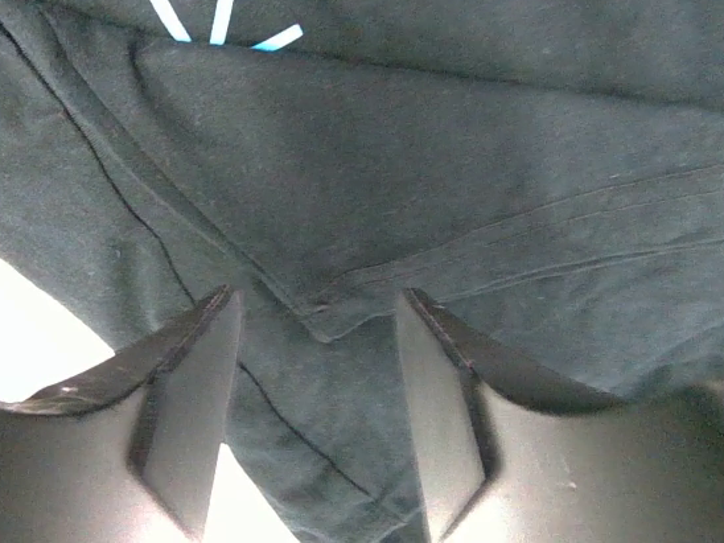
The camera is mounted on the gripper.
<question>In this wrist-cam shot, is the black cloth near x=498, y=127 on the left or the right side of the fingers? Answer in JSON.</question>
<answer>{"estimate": "right"}</answer>
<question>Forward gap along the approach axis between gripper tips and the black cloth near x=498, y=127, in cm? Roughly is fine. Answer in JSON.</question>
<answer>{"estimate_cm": 3}</answer>
